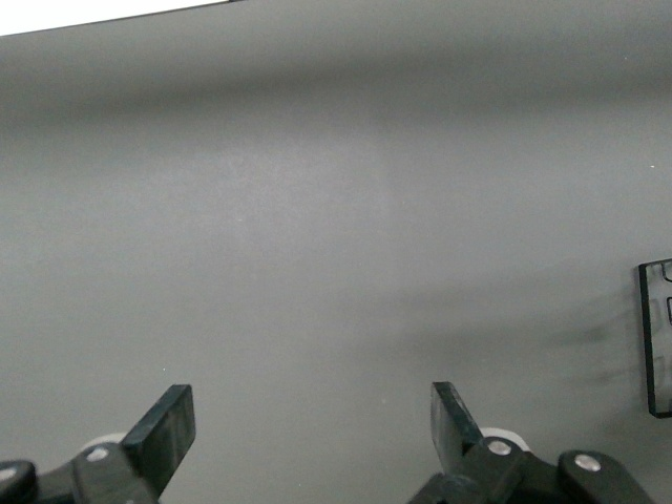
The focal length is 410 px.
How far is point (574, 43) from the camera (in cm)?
54.4
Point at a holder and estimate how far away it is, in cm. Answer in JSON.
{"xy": [656, 336], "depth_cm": 57.7}
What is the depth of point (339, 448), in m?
0.61
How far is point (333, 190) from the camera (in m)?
0.57
